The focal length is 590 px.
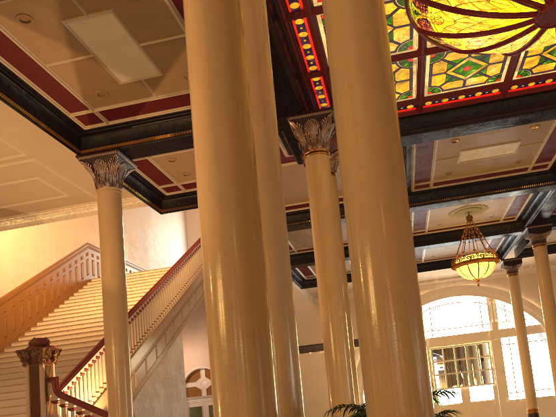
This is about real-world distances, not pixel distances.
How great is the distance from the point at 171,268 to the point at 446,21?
934 cm

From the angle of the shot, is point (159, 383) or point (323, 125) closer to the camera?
point (323, 125)

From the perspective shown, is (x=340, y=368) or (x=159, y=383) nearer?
(x=340, y=368)

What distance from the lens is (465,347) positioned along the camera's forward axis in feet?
75.4

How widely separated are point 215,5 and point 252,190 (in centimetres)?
110

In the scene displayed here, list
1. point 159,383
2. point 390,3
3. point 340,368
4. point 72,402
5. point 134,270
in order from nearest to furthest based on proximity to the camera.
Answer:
1. point 390,3
2. point 340,368
3. point 72,402
4. point 159,383
5. point 134,270

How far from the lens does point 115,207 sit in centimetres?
899

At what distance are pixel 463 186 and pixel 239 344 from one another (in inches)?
421

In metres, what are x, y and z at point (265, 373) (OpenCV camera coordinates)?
(-0.06, 0.87, 3.03)

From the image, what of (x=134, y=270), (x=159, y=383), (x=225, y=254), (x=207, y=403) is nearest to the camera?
(x=225, y=254)

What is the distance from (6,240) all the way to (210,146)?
505 inches

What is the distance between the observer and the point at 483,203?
46.9ft

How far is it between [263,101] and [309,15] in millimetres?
2940

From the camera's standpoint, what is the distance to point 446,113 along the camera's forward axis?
9466 millimetres

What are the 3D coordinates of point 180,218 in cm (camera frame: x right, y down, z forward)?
(-437, 51, 2686)

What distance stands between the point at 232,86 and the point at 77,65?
4722mm

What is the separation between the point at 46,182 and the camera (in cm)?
1099

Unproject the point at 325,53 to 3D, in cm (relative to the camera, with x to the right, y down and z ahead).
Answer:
(58, -188, 780)

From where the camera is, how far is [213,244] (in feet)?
10.6

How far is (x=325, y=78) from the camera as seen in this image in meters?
8.22

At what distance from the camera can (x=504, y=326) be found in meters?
23.0

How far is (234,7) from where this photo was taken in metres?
3.73
